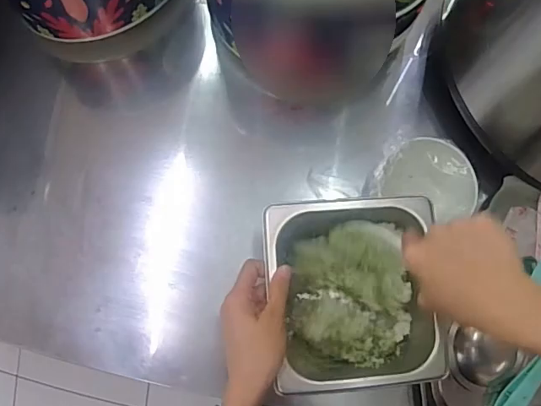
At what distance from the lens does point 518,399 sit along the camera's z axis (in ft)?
1.523

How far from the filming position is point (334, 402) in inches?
20.19

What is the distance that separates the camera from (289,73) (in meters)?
0.578

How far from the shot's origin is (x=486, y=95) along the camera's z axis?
0.521m

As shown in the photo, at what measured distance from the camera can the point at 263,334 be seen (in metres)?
0.409

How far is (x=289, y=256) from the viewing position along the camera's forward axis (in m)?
0.511

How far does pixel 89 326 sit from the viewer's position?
0.526m

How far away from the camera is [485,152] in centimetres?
55.3

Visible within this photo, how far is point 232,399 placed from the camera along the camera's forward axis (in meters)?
0.402
